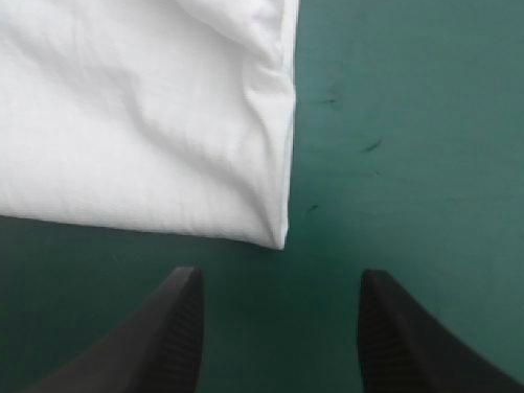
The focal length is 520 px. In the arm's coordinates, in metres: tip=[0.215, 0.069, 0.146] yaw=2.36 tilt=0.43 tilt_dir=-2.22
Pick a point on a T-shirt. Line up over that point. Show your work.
T-shirt: at (271, 224)
Where the gripper would land: (288, 268)
Error right in the picture ~ -0.006 m
Error up in the picture ~ 0.016 m
Picture right, in the arm's axes = (cos(yaw), sin(yaw)) = (cos(2.36), sin(2.36)) = (-0.710, 0.704)
Picture up, in the arm's axes = (-sin(yaw), cos(yaw)) = (-0.704, -0.710)
Move = error right * picture right + error up * picture up = -0.006 * (-0.710, 0.704) + 0.016 * (-0.704, -0.710) = (-0.007, -0.016) m
Goal = tip + move = (0.215, 0.069) + (-0.007, -0.016) = (0.208, 0.053) m
Length of the move = sqrt((-0.007)**2 + (-0.016)**2) = 0.017 m
Lined up to begin with (within 0.02 m)? 0.017 < 0.02, so yes
